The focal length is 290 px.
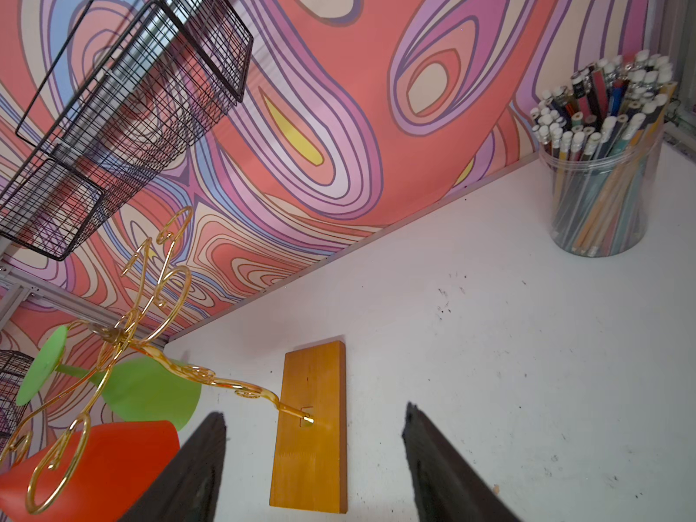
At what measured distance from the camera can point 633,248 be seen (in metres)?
0.379

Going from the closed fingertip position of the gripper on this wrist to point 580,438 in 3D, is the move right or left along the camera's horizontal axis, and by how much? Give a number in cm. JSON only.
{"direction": "right", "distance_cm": 23.6}

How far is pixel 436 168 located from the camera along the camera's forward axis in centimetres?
53.8

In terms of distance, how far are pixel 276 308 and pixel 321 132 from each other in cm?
36.9

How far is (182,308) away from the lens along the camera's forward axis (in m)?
0.778

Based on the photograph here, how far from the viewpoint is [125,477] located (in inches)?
8.34

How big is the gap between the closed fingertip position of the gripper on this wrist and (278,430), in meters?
0.437

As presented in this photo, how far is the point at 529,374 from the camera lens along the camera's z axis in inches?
14.27

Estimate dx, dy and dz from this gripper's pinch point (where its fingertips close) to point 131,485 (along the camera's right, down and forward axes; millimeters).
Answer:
(-159, 118, 118)

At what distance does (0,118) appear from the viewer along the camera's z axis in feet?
1.297

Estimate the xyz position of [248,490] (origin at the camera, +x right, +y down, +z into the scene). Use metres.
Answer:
(-0.165, 0.352, 0.459)

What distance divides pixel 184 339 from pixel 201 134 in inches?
22.97

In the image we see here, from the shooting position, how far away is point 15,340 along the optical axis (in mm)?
578

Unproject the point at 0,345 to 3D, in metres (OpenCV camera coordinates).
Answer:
(-0.781, 0.178, 0.553)

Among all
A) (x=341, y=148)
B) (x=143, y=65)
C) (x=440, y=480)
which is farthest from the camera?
(x=341, y=148)

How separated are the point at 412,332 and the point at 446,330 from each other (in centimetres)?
4.9

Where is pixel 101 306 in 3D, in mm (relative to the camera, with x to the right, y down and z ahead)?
(-699, 121, 739)

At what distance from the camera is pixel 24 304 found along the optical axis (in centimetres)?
61.2

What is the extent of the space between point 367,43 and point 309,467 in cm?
55.1

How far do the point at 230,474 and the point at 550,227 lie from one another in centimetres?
61.4

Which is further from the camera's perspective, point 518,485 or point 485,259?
point 485,259

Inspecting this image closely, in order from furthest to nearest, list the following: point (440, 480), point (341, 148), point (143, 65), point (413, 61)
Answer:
point (341, 148), point (413, 61), point (143, 65), point (440, 480)

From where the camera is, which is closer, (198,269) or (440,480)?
(440,480)

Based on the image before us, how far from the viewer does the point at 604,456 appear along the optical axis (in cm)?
30.4

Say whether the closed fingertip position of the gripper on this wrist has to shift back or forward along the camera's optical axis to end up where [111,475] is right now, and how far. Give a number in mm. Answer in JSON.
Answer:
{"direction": "forward", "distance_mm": 113}

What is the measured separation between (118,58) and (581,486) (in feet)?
2.156

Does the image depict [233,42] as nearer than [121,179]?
Yes
